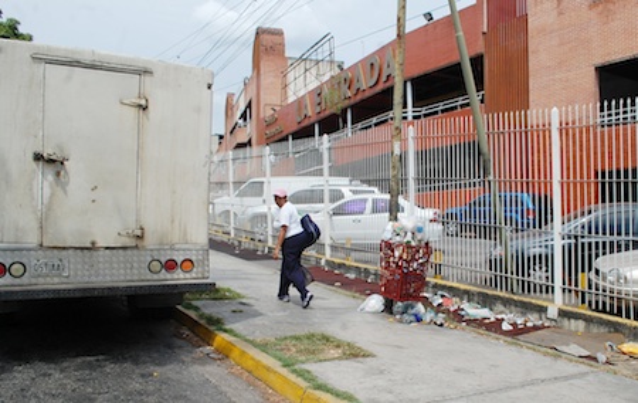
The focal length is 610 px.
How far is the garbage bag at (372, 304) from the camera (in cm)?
827.3
